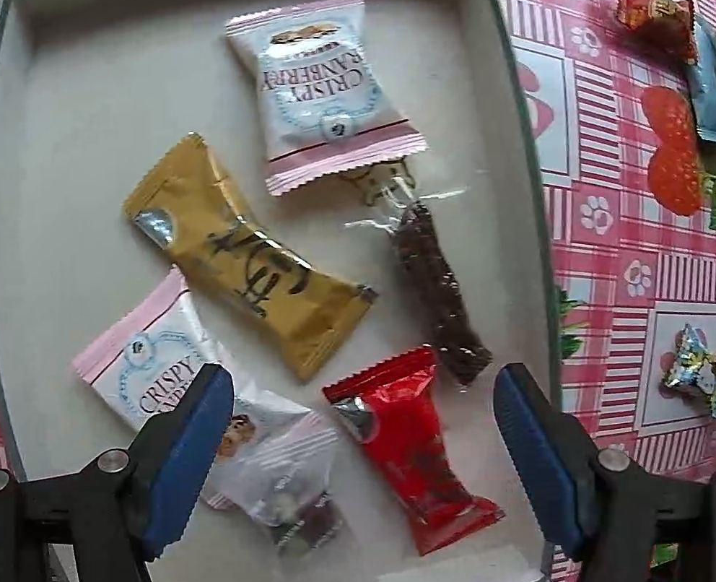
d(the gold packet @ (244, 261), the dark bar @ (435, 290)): 0.07 m.
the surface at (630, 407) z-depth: 0.19 m.
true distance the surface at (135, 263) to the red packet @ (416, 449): 0.13 m.
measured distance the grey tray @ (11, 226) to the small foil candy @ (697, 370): 0.34 m.
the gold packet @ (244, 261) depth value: 0.15 m.
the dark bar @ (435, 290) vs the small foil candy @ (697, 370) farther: The small foil candy.
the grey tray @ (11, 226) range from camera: 0.14 m.
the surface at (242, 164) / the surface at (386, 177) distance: 0.05 m.
